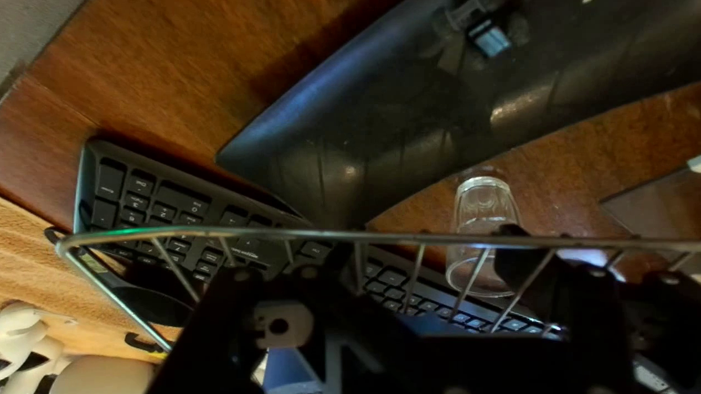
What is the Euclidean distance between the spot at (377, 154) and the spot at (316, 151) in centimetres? Around 3.3 centimeters, point to point.
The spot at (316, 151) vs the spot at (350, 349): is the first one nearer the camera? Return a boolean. False
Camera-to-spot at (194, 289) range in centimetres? Roughly 37.6 centimeters.
